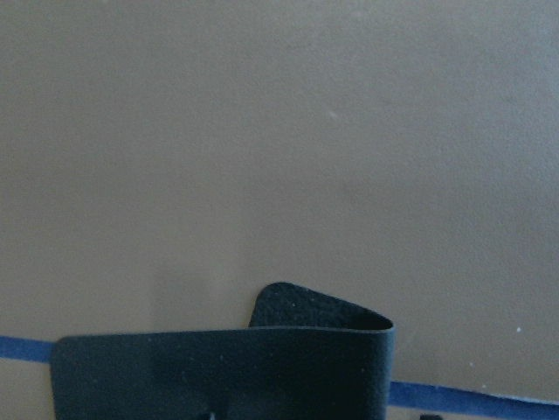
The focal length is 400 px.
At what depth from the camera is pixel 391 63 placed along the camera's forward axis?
0.158 m

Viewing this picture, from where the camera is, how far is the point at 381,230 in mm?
159

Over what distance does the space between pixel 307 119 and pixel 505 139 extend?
0.247 ft

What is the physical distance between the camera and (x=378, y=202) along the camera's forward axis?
0.160 meters

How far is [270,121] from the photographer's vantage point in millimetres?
165

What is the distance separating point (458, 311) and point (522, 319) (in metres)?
0.023

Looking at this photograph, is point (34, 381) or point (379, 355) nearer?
point (379, 355)

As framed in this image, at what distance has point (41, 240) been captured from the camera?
0.181 m

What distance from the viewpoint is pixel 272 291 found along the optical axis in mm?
165

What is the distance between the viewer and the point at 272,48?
6.48 inches

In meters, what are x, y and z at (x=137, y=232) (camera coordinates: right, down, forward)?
(-0.062, 0.010, 0.175)

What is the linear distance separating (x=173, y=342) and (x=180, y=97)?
10.1 cm

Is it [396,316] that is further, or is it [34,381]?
[34,381]

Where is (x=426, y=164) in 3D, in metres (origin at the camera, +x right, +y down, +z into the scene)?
(0.057, -0.017, 0.157)

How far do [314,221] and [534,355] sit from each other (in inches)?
3.83

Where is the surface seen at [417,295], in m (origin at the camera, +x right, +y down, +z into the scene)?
(0.053, 0.034, 0.158)

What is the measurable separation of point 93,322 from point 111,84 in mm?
104

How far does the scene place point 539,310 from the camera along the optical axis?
0.151 metres

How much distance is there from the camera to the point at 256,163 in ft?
0.546

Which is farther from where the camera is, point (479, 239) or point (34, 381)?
point (34, 381)

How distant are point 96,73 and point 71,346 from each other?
119 mm
